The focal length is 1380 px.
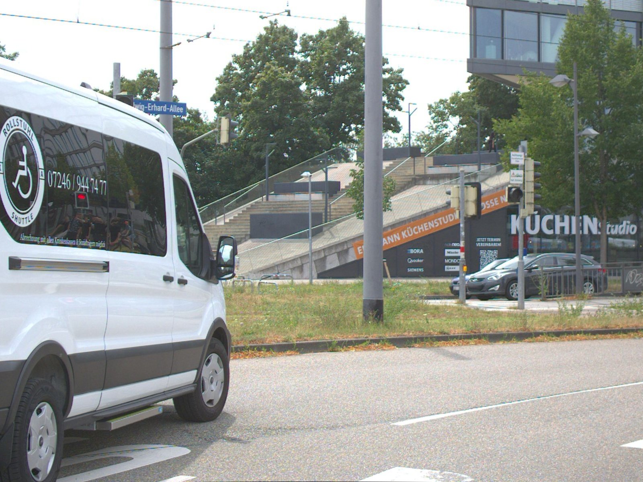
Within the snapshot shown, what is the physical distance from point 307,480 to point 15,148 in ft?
10.4

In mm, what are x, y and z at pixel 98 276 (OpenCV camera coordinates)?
(-1356, 217, 8360)

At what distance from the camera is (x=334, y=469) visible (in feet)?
31.3

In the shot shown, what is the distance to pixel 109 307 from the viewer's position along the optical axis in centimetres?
857

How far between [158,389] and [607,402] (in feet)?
18.4

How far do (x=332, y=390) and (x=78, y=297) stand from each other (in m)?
6.33

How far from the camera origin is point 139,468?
30.7ft

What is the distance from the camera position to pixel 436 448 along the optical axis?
10.5m

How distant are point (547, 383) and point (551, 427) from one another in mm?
3315

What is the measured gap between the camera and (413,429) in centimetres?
1154

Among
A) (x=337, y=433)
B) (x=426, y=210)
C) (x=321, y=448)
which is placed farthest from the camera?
(x=426, y=210)

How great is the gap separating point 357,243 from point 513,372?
47.5 meters

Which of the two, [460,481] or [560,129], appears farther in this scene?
[560,129]

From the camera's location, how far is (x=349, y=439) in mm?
10930

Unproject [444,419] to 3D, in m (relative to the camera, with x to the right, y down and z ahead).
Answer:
(1.09, 1.57, 12.19)

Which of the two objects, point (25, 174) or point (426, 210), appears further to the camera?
point (426, 210)

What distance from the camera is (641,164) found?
53.3 m

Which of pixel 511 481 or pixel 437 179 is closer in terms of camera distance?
pixel 511 481

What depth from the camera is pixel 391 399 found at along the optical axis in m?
13.4

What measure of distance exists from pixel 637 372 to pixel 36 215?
10.8 m

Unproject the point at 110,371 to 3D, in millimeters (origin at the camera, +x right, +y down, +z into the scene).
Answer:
(-1321, 812, 8605)

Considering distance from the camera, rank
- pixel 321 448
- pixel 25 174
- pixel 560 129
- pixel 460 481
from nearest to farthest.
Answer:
pixel 25 174, pixel 460 481, pixel 321 448, pixel 560 129

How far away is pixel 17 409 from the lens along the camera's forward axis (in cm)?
727
